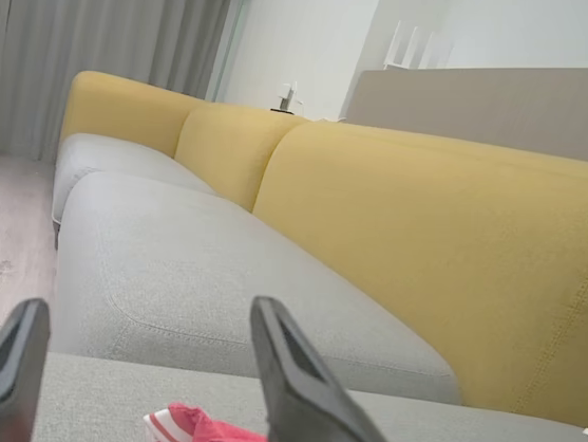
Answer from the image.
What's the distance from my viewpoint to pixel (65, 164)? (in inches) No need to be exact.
I'd estimate 74 inches.

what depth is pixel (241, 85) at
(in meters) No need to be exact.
Looks like 3.10 meters.

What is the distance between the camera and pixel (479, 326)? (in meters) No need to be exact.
It's about 0.89 meters away.

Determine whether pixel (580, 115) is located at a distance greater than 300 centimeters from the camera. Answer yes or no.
No

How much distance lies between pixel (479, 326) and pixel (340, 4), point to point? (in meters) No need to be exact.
I get 1.70 meters.

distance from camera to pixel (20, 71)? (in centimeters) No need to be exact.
Somewhere near 314 centimeters.

